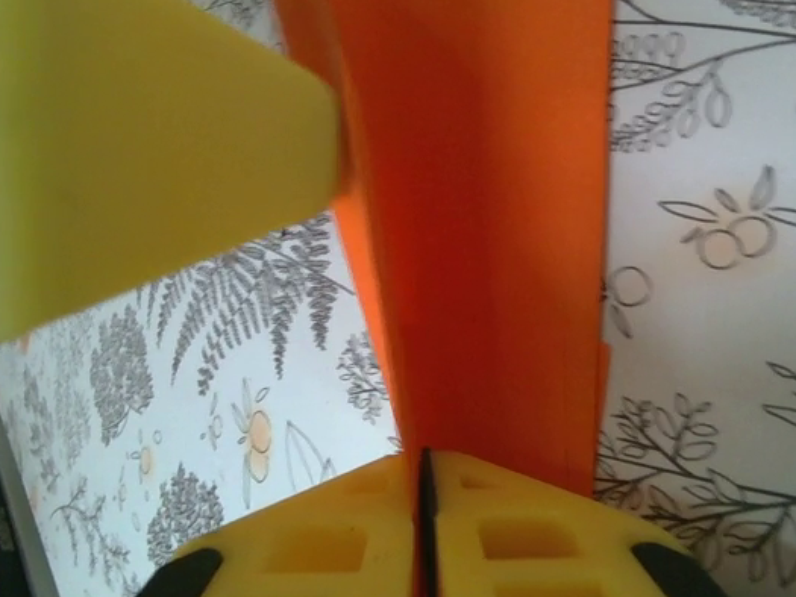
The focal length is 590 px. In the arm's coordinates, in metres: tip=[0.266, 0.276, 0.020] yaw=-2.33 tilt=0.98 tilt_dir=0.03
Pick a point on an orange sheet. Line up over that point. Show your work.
Orange sheet: pixel (449, 8)
Where the gripper would land: (468, 471)
Offset right in the image ≈ 0.006 m, ignoring height (the point only appears left of the landing spot because of the viewpoint)
Offset up in the image ≈ 0.081 m
Image right, in the arm's axes = (cos(yaw), sin(yaw)) = (cos(-2.33), sin(-2.33)) = (-0.688, -0.725)
Image up, in the arm's axes = (-sin(yaw), cos(yaw)) = (0.725, -0.688)
Move = offset right × image right + offset up × image up = 0.006 × (-0.688, -0.725) + 0.081 × (0.725, -0.688) = (0.055, -0.060) m
Goal = tip + move = (0.266, 0.276) + (0.055, -0.060) = (0.321, 0.216) m
Distance to move = √(0.055² + (-0.060)²) = 0.081 m
Lined up to begin with (within 0.02 m)? 0.081 ≥ 0.02, so no
